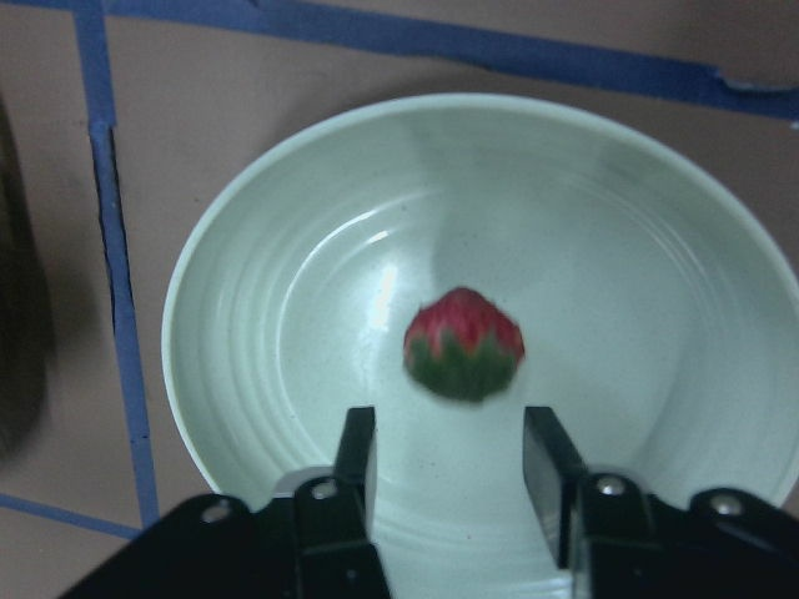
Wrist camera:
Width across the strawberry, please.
about 3.5 cm

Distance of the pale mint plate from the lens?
about 16.9 cm

